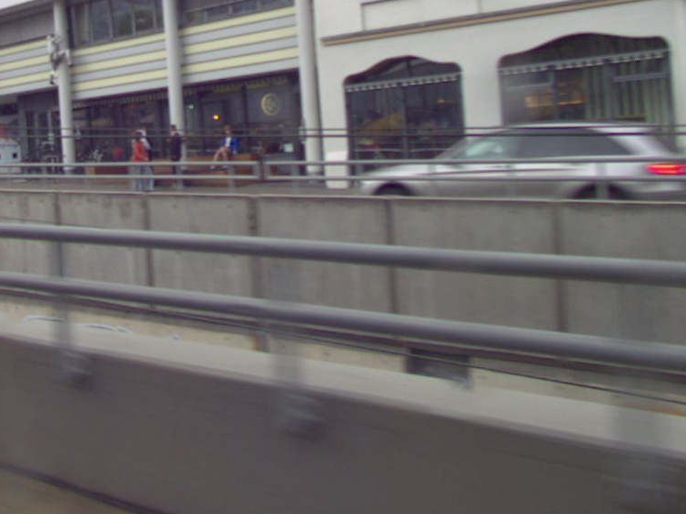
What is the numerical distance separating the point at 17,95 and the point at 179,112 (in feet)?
27.0

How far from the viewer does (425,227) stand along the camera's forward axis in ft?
37.8

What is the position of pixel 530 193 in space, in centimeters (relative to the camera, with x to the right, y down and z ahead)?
(244, -87, 1324)

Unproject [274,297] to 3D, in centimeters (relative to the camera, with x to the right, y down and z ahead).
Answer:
(-95, 55, 1275)

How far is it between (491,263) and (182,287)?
15.0 feet

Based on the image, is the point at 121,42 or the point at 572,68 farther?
the point at 121,42

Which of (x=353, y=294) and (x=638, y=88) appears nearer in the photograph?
(x=353, y=294)

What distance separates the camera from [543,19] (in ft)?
70.0

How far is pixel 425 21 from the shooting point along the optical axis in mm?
22459

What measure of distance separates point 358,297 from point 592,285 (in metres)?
2.75

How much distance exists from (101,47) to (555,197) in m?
19.4

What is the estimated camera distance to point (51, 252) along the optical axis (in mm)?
14718

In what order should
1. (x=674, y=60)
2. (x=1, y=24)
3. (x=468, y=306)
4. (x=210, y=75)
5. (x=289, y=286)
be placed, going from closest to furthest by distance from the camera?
(x=468, y=306), (x=289, y=286), (x=674, y=60), (x=210, y=75), (x=1, y=24)

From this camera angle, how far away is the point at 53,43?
97.3ft

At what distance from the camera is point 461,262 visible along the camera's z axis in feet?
37.4

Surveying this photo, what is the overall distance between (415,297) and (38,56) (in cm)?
2288

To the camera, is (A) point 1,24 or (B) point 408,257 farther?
(A) point 1,24

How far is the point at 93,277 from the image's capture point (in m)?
14.3

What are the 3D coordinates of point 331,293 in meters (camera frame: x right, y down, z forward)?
(-0.18, 0.46, 12.25)

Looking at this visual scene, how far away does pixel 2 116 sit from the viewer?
120 feet

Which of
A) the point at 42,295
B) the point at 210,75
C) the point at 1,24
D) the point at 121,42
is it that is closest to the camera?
the point at 42,295

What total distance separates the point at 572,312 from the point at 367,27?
1380 cm

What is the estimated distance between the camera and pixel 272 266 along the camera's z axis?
12.6 m
